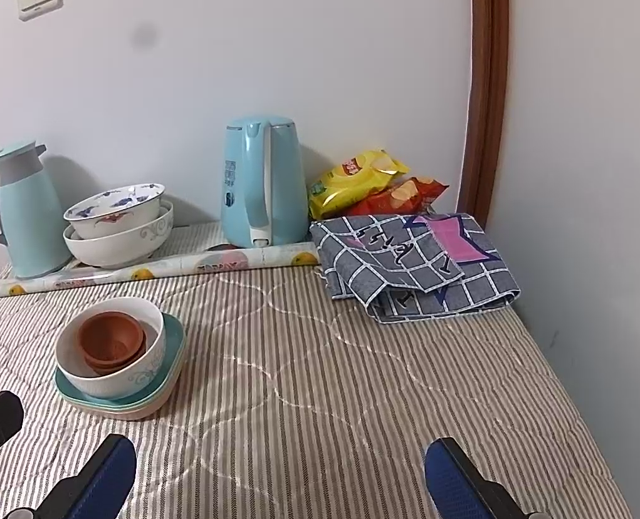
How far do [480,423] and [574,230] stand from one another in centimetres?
36.2

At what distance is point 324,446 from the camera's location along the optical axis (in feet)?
1.061

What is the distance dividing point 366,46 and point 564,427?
66.8cm

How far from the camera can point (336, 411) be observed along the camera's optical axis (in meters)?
0.359

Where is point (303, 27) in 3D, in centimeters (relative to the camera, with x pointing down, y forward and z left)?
(-41.9, 60.2, 1.7)

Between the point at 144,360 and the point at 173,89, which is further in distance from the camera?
the point at 173,89

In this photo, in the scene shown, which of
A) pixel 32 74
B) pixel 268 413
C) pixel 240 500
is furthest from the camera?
pixel 32 74

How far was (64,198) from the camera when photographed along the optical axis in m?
0.646

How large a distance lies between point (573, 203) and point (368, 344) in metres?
0.402

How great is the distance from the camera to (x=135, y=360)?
345mm

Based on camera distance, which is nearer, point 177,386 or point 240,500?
point 240,500

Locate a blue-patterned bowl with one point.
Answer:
[115,208]

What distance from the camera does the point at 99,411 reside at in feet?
1.023

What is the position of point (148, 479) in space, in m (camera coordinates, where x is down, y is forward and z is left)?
(0.193, 0.278, 0.152)

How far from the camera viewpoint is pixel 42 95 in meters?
0.545

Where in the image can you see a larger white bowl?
(120, 245)

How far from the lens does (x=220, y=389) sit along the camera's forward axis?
38.1cm

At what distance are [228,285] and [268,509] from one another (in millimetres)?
337

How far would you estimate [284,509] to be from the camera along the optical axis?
0.267m
